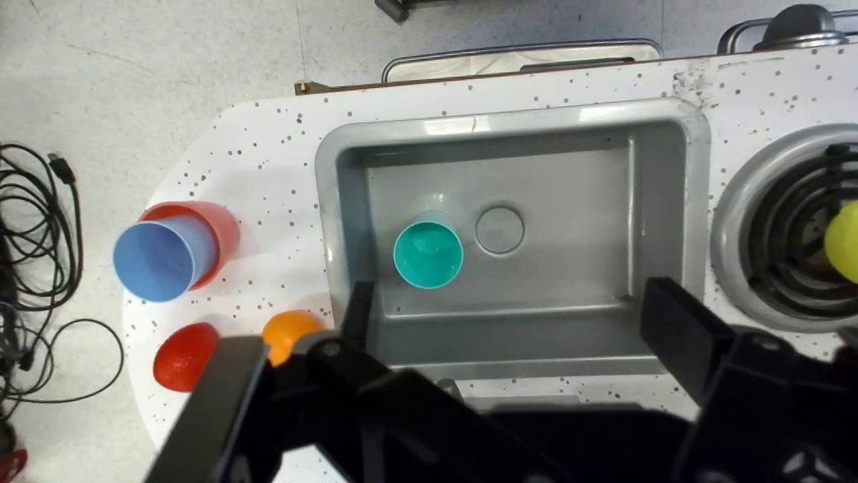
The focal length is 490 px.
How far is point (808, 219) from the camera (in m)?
0.29
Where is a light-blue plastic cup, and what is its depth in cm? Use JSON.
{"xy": [157, 261], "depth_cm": 29.4}
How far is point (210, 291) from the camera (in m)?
0.36
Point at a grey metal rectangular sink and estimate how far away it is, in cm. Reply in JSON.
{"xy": [576, 215], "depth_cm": 38.9}
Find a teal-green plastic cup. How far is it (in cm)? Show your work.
Pixel: (428, 257)
Edge pixels: (393, 254), (463, 254)
Span in pixels = 463 − 393 = 70 px
Physical span ≈ 4.9 cm
Distance from the camera = focal length × physical span ÷ span in pixels = 490 × 4.9 ÷ 70 = 34.3 cm
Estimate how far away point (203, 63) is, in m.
0.86
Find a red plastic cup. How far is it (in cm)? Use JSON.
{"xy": [226, 231], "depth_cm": 32.2}
